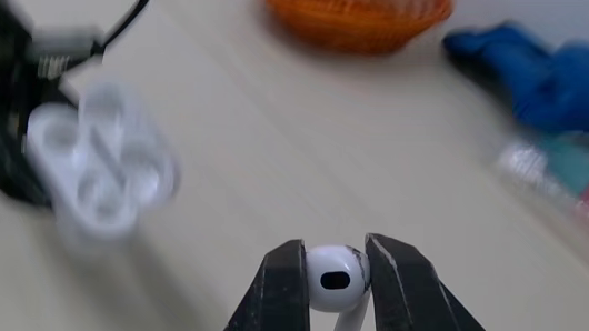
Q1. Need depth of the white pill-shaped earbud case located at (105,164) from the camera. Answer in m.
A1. 0.165 m

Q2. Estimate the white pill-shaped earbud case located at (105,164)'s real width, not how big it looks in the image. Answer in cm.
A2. 4.6 cm

